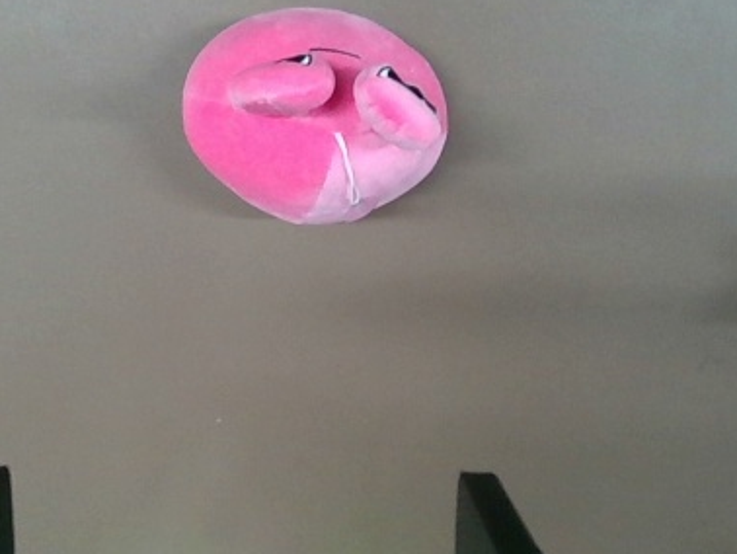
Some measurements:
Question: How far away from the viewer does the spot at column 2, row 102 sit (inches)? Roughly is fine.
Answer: Approx. 23 in.

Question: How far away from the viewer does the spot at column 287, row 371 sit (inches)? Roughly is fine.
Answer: Approx. 26 in.

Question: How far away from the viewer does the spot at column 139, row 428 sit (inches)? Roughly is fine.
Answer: Approx. 26 in.

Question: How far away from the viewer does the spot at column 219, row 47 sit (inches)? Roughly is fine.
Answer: Approx. 20 in.

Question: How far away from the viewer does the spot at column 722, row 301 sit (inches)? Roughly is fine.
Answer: Approx. 26 in.

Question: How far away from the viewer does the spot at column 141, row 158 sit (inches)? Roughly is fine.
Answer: Approx. 24 in.

